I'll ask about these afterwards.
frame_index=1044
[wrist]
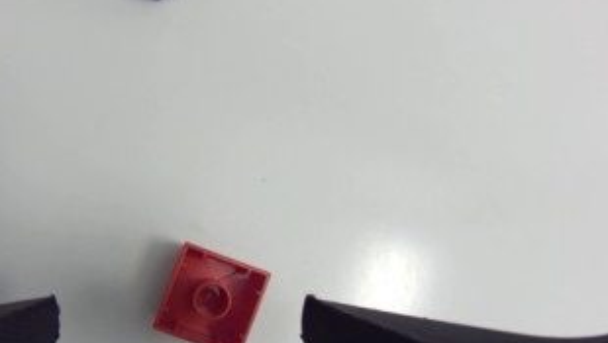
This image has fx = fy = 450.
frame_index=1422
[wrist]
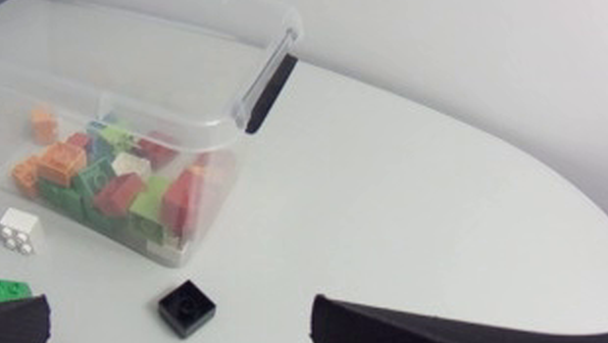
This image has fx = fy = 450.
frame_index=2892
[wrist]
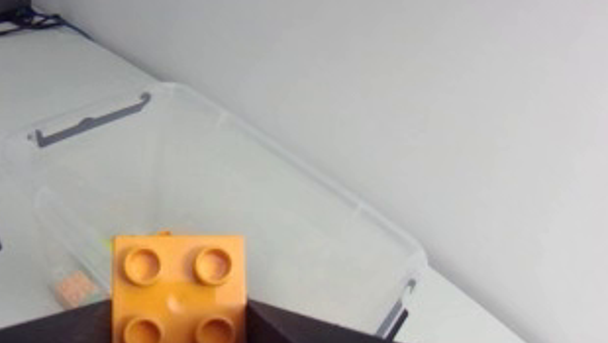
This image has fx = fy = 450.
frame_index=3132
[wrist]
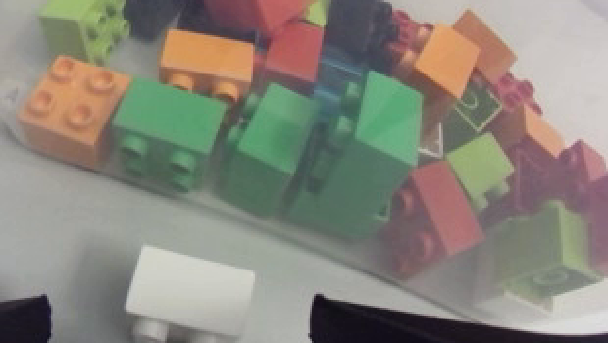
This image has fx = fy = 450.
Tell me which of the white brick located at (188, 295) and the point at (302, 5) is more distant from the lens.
The white brick located at (188, 295) is further away.
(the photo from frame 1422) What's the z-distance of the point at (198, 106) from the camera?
About 16.5 inches.
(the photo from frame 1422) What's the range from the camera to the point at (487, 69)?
It's 23.4 inches away.
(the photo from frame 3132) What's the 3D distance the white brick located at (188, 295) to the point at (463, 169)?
Just about 2.9 inches.
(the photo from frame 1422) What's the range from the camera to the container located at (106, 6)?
It's roughly 14.8 inches from the lens.
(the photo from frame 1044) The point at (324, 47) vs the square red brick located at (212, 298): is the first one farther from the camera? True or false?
True.
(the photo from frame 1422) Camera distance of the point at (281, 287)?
It's roughly 14.5 inches from the lens.
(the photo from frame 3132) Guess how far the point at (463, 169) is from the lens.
The camera is 3.7 inches from the point at (463, 169).
